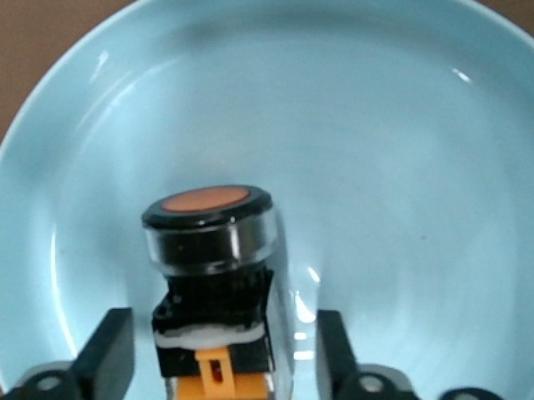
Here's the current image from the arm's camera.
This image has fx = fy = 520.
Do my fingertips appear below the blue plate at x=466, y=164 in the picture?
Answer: Yes.
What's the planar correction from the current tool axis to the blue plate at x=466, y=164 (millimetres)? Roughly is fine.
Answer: Translate 68 mm to the right and 62 mm up.
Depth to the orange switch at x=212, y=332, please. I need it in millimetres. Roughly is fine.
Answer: 125 mm from the camera.
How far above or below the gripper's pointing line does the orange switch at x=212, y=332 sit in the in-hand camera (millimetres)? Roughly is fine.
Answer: Roughly 23 mm up.
